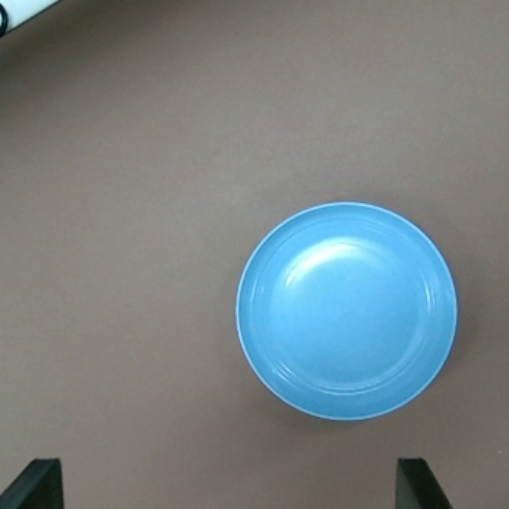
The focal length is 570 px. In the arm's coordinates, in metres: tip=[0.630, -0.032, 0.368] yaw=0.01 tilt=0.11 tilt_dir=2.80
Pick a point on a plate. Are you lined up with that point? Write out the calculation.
Plate: at (347, 294)
Spot straight below the gripper: (295, 301)
Offset right in the image ≈ 0.049 m
Offset up in the image ≈ 0.007 m
Image right, in the arm's axes = (cos(yaw), sin(yaw)) = (cos(0.01), sin(0.01)) = (1.000, 0.010)
Image up, in the arm's axes = (-sin(yaw), cos(yaw)) = (-0.010, 1.000)
Move = offset right * image right + offset up * image up = 0.049 * (1.000, 0.010) + 0.007 * (-0.010, 1.000) = (0.049, 0.007) m
New position = tip + move = (0.630, -0.032) + (0.049, 0.007) = (0.679, -0.025) m
Length of the move = sqrt(0.049^2 + 0.007^2) = 0.049 m
Lined up (within 0.02 m)? 0.049 >= 0.02, so no
